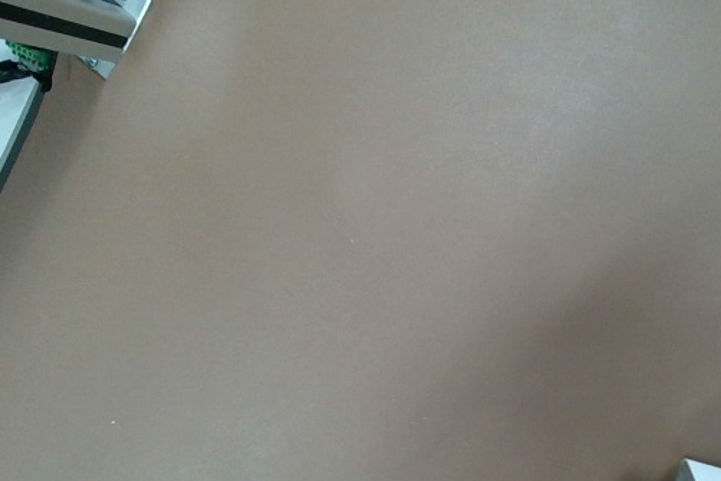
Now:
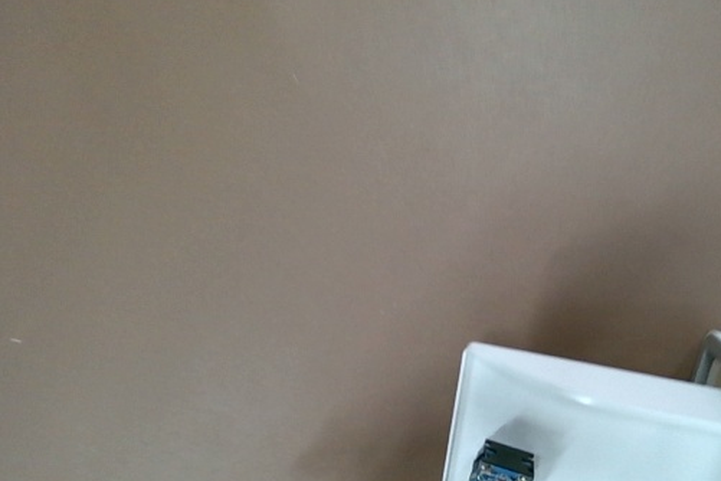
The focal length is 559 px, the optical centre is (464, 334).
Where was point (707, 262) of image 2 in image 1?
[682, 404]
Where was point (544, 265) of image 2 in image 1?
[548, 397]
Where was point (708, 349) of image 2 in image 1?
[681, 476]
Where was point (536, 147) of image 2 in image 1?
[544, 307]
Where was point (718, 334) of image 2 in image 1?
[689, 463]
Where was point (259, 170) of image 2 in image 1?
[319, 308]
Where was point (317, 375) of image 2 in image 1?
[356, 468]
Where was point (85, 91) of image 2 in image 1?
[184, 240]
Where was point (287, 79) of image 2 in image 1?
[345, 242]
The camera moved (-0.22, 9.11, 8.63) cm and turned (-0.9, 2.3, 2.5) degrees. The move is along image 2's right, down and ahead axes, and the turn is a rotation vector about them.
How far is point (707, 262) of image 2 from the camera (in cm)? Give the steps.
Match in image 1: (682, 404)
Lens distortion: small
Corrected for the turn = (682, 404) rotated by (0.9, -2.3, -2.5) degrees = (659, 385)
Parallax in y = 385 - 262 = 123 px
Pixels from centre = 385 - 334 = 51 px
Depth = (focal length * move down - pixels from centre * move ahead) / parallax = (559 * 9.11 - 51 * 8.63) / 123 = (5092.49 - 440.13) / 123 = 4652.36 / 123 = 37.8 cm
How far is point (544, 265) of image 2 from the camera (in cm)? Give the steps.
Match in image 1: (548, 397)
Lens distortion: small
Corrected for the turn = (548, 397) rotated by (0.9, -2.3, -2.5) degrees = (528, 385)
Parallax in y = 385 - 265 = 120 px
Pixels from centre = 385 - 334 = 51 px
Depth = (focal length * move down - pixels from centre * move ahead) / parallax = (559 * 9.11 - 51 * 8.63) / 120 = (5092.49 - 440.13) / 120 = 4652.36 / 120 = 38.8 cm
